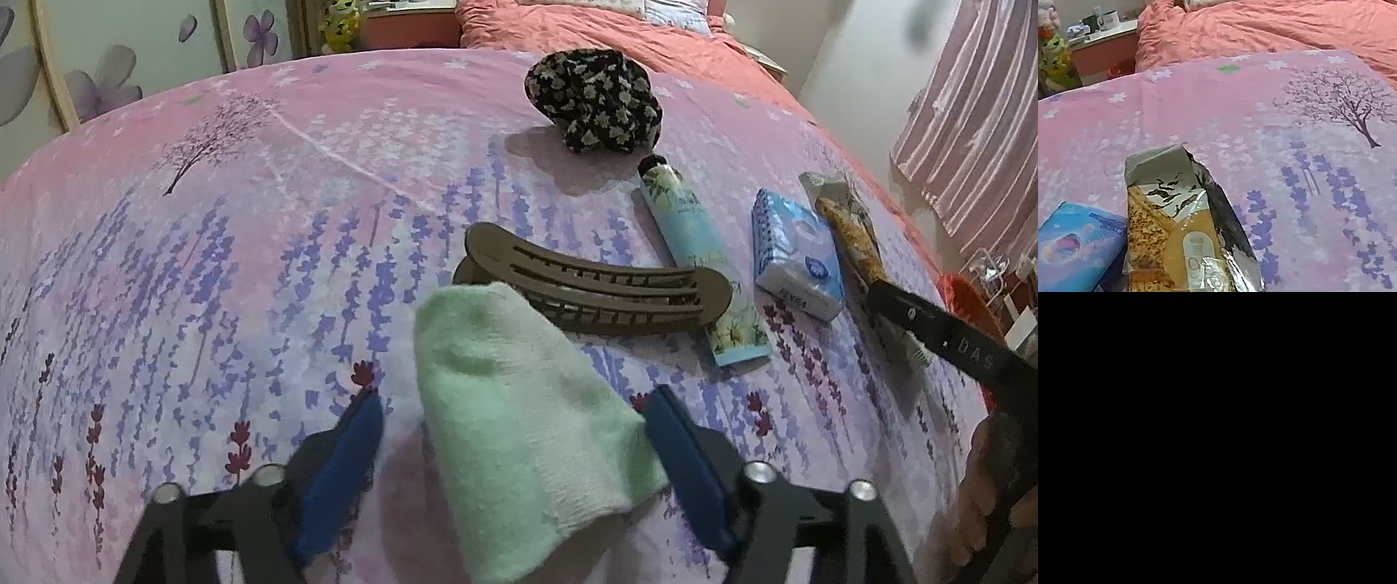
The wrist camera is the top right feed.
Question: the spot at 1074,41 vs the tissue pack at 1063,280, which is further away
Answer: The spot at 1074,41

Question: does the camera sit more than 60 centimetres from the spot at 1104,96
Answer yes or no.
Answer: No

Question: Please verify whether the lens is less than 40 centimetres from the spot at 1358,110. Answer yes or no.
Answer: Yes

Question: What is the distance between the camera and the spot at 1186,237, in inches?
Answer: 4.8 inches

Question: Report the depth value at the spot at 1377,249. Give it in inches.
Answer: 5.6 inches

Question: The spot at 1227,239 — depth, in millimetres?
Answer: 125 millimetres

